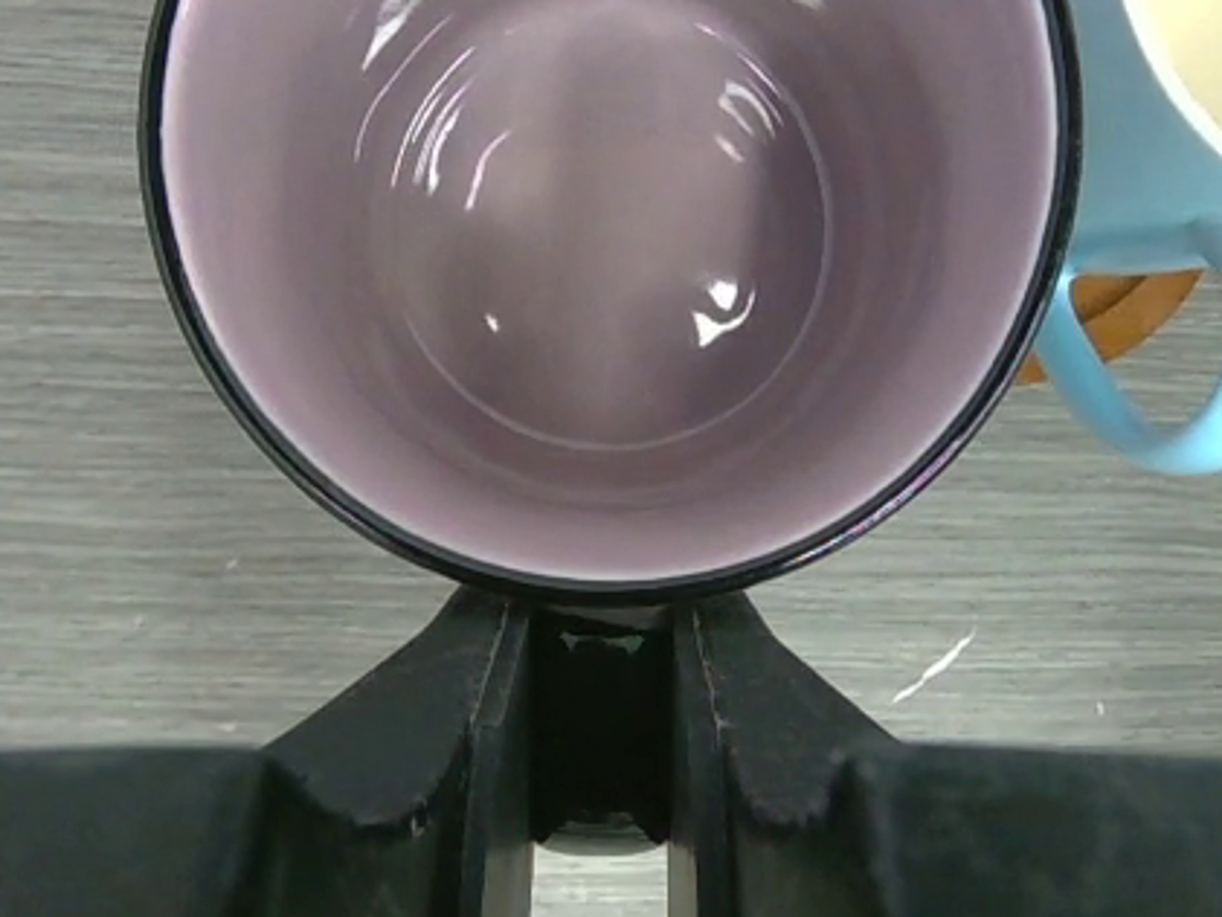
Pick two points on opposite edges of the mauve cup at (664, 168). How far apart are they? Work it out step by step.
Physical span ≈ 8.6 cm
Endpoints: (143, 168), (1075, 168)
Span in the image = 1075 - 143 = 932 px
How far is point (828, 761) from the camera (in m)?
0.078
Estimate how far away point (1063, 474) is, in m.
0.265
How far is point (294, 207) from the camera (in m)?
0.127
